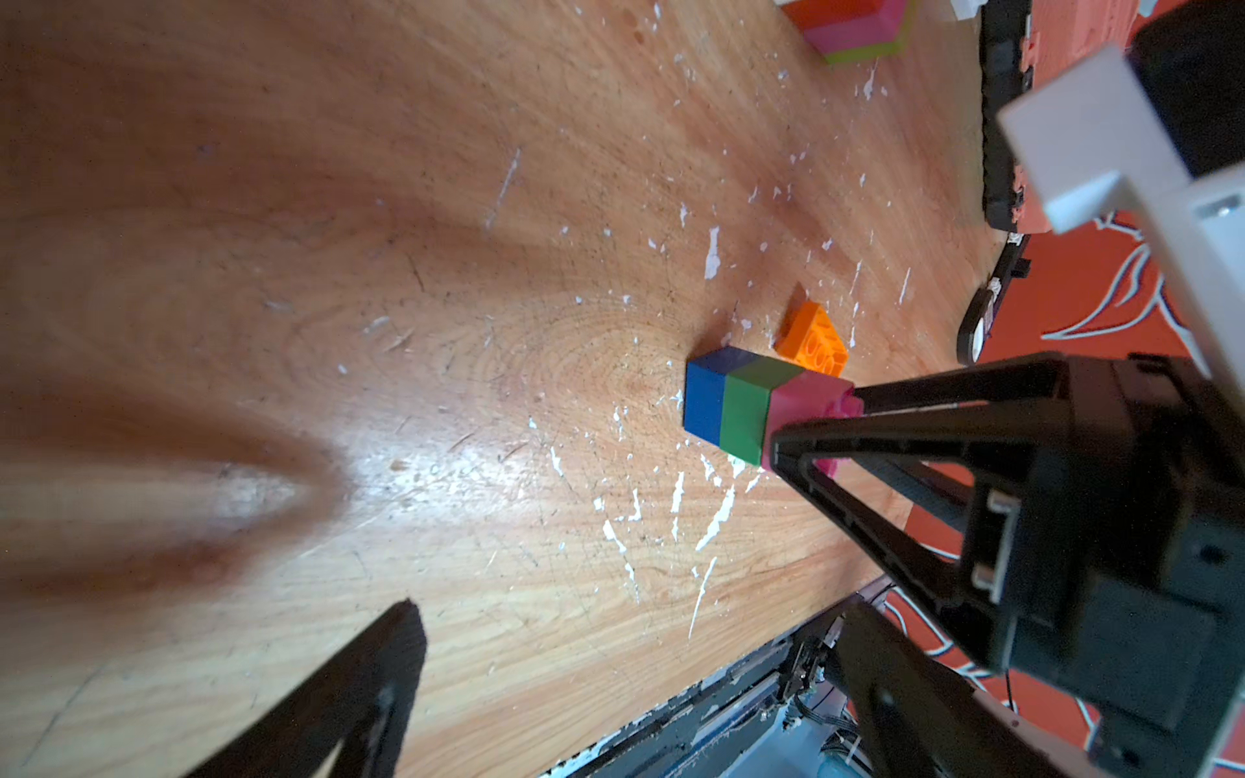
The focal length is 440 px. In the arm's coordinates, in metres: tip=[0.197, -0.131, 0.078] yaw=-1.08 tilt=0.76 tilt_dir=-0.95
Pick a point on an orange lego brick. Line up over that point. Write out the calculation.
Orange lego brick: pixel (810, 344)
Where the gripper would land: (493, 490)
Error right in the image ~ 0.177 m
Error up in the image ~ 0.010 m
Image right, in the arm's axes = (cos(yaw), sin(yaw)) = (cos(-1.08), sin(-1.08)) = (0.471, -0.882)
Image up, in the arm's axes = (-sin(yaw), cos(yaw)) = (0.882, 0.471)
Move = error right * image right + error up * image up = 0.177 * (0.471, -0.882) + 0.010 * (0.882, 0.471) = (0.092, -0.151) m
New position = tip + move = (0.197, -0.131) + (0.092, -0.151) = (0.289, -0.282) m
Length of the move = sqrt(0.092**2 + (-0.151)**2) = 0.177 m
Lined up already (within 0.02 m)? 0.177 >= 0.02, so no
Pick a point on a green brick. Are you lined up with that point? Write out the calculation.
Green brick: pixel (749, 384)
Where the gripper would land: (493, 490)
Error right in the image ~ 0.090 m
Error up in the image ~ 0.019 m
Image right, in the arm's axes = (cos(yaw), sin(yaw)) = (cos(-1.08), sin(-1.08)) = (0.471, -0.882)
Image up, in the arm's axes = (-sin(yaw), cos(yaw)) = (0.882, 0.471)
Move = error right * image right + error up * image up = 0.090 * (0.471, -0.882) + 0.019 * (0.882, 0.471) = (0.059, -0.070) m
New position = tip + move = (0.197, -0.131) + (0.059, -0.070) = (0.256, -0.201) m
Length of the move = sqrt(0.059**2 + (-0.070)**2) = 0.092 m
Lined up (within 0.02 m)? 0.092 >= 0.02, so no
